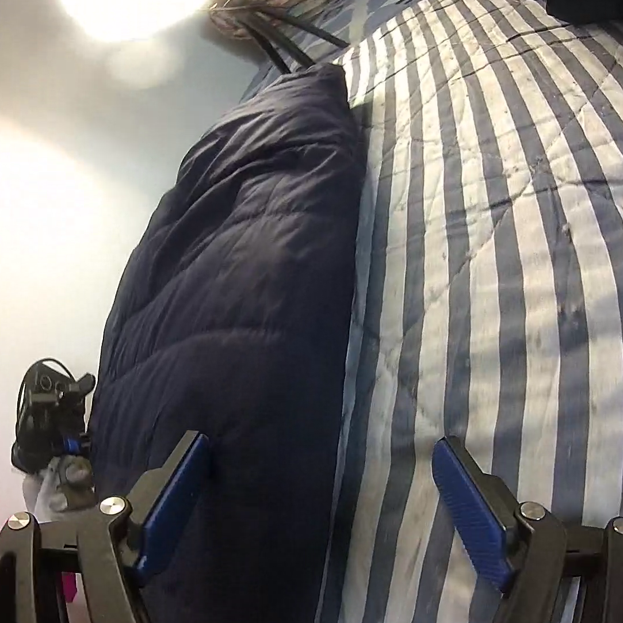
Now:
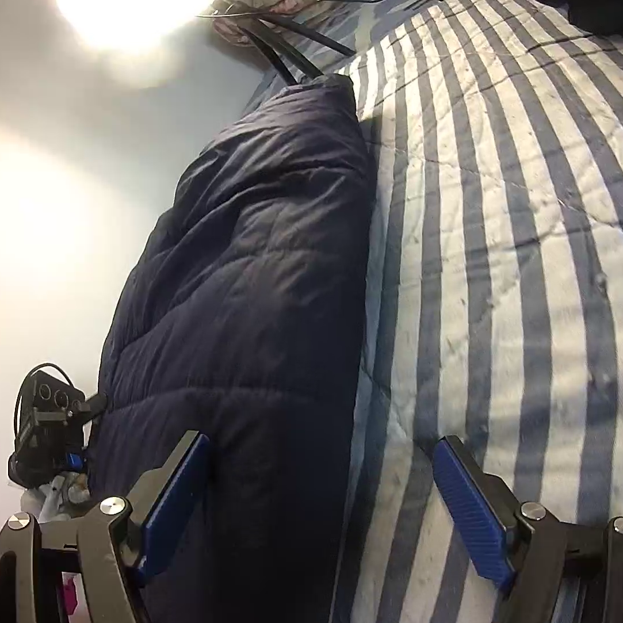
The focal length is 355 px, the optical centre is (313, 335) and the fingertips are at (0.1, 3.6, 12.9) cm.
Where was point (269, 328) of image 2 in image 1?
[268, 277]
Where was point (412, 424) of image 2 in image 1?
[398, 364]
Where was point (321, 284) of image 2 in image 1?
[315, 240]
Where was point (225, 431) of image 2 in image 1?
[224, 389]
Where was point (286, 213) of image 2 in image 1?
[283, 183]
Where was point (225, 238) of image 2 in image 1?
[226, 209]
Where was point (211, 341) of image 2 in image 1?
[213, 293]
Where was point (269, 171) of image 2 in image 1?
[267, 148]
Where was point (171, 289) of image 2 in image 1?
[175, 257]
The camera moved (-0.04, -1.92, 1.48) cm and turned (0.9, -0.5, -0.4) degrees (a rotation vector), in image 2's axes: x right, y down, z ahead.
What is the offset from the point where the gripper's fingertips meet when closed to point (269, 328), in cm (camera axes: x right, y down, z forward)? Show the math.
Match in image 1: (268, 277)
Lens distortion: small
With the camera's turn undone = (268, 277) rotated by (-0.9, 0.5, 0.4) degrees = (272, 282)
Disparity in y = 282 − 328 = -46 px
Pixels from centre = 282 − 335 = -53 px
Depth = (focal length × move down − pixels from centre × move ahead) / disparity = (355 × (-1.92) − (-53) × 1.48) / (-46) = (-681.6 − (-78.44)) / (-46) = -603.16 / (-46) = 13.1 cm
Right of the camera = (x − centre x) × depth / focal length = (269 − 313) × 13.1 / 355 = -1.6 cm
Down from the camera = (y − centre y) × depth / focal length = (328 − 335) × 13.1 / 355 = -0.3 cm
From the fingertips = (right, down, depth) − fingertips = (-1.6, -0.3, 13.1) − (0.1, 3.6, 12.9) = (-1.7, -3.9, 0.2) cm
Between the fingers? no
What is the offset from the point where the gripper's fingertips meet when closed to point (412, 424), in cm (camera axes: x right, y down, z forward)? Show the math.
Match in image 1: (398, 364)
Lens distortion: small
With the camera's turn undone = (398, 364) rotated by (-0.9, 0.5, 0.4) degrees = (401, 370)
Disparity in y = 370 − 424 = -54 px
Pixels from centre = 370 − 335 = 35 px
Depth = (focal length × move down − pixels from centre × move ahead) / disparity = (355 × (-1.92) − 35 × 1.48) / (-54) = (-681.6 − 51.8) / (-54) = -733.4 / (-54) = 13.6 cm
Right of the camera ≈ 4.0 cm
Down from the camera ≈ 3.6 cm
From the fingertips = (right, down, depth) − fingertips = (4.0, 3.6, 13.6) − (0.1, 3.6, 12.9) = (3.9, 0.0, 0.7) cm
Between the fingers? maybe
